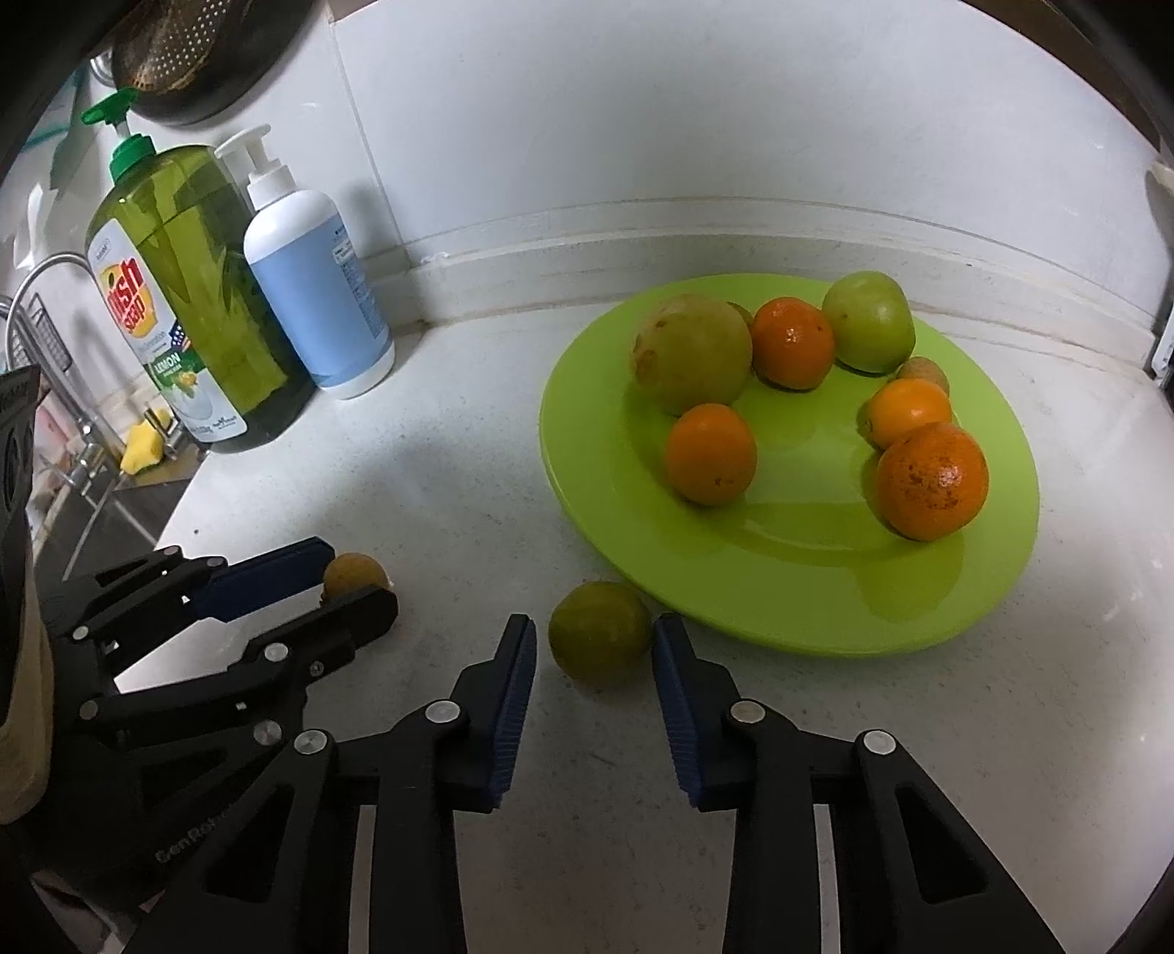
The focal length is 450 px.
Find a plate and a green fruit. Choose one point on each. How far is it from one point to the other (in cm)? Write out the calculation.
Plate: pixel (800, 588), depth ≈ 12.3 cm
Green fruit: pixel (600, 633), depth ≈ 11.3 cm
Offset in the image plane ≈ 6.0 cm
Depth offset = 12.3 - 11.3 = 1.0 cm
Distance = √(offset in the image plane² + depth offset²) = √(6.0² + 1.0²) = 6.1 cm
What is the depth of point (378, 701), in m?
0.134
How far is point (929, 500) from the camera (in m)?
0.112
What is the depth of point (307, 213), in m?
0.164
